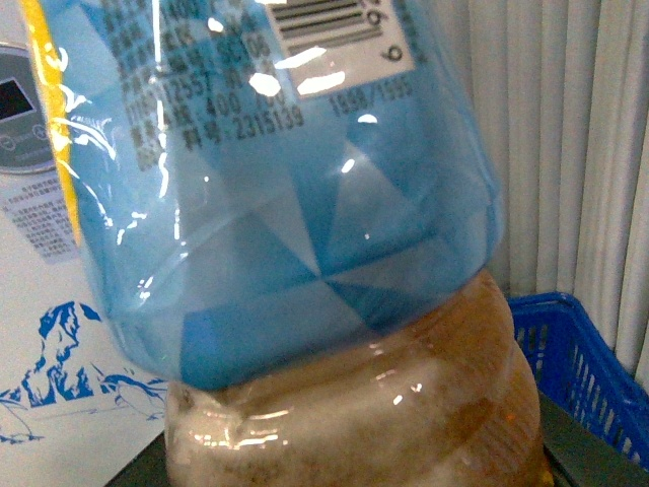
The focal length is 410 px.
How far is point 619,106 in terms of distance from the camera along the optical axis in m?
0.379

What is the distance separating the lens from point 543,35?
0.440m

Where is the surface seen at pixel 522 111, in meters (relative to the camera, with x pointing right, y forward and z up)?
(0.256, 0.518, 0.178)

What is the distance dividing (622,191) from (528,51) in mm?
194

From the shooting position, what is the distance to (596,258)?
475 millimetres

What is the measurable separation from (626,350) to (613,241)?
141 millimetres

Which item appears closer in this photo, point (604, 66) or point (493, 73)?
point (604, 66)

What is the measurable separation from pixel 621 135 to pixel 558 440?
16.92 inches

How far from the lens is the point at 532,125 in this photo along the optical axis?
0.508 meters

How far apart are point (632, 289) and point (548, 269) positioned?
0.554ft

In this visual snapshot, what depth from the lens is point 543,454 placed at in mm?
69

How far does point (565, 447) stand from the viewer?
0.068 metres

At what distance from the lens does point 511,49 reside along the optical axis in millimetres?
497

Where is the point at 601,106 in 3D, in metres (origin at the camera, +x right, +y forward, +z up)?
(0.276, 0.398, 0.142)

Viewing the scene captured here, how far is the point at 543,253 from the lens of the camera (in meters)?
0.600

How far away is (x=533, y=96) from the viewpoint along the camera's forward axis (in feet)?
1.601

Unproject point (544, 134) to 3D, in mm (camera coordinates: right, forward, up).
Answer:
(270, 494, 141)

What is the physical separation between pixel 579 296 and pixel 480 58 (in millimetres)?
359

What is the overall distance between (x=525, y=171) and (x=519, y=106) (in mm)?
93
